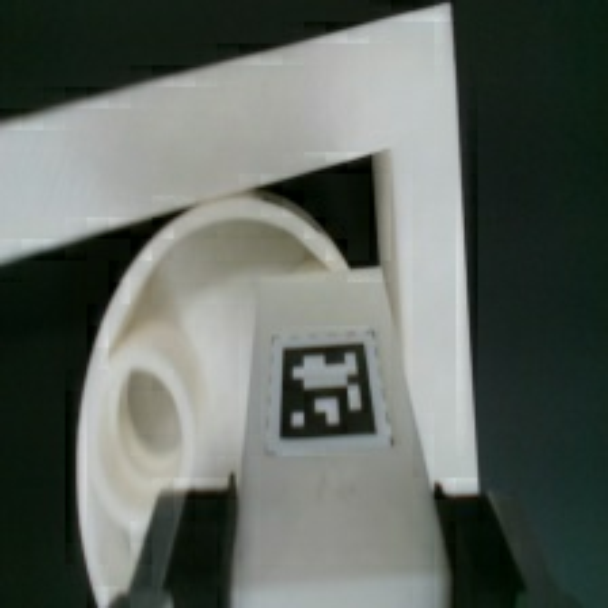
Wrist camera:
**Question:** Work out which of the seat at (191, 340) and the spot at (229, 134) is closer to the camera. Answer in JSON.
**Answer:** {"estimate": "spot at (229, 134)"}

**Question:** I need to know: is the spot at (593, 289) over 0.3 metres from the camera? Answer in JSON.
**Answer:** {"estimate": false}

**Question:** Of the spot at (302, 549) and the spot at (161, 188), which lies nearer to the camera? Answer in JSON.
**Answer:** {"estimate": "spot at (302, 549)"}

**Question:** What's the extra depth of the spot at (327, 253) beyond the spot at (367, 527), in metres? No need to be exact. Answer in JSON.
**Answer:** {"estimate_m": 0.04}

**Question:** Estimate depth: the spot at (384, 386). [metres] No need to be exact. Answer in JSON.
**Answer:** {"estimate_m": 0.09}

